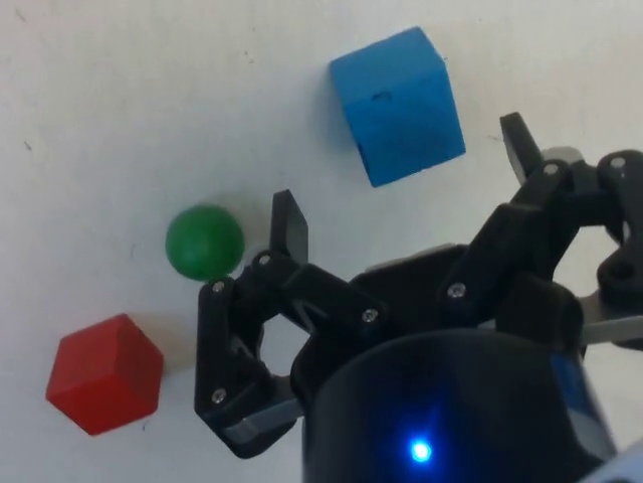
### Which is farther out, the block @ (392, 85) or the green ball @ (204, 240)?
The farther one is the green ball.

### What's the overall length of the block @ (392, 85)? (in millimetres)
Estimated 68 millimetres.

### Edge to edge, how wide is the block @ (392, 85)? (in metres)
0.046 metres, roughly.

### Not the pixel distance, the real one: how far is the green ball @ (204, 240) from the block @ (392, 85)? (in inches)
I'd say 5.2 inches.

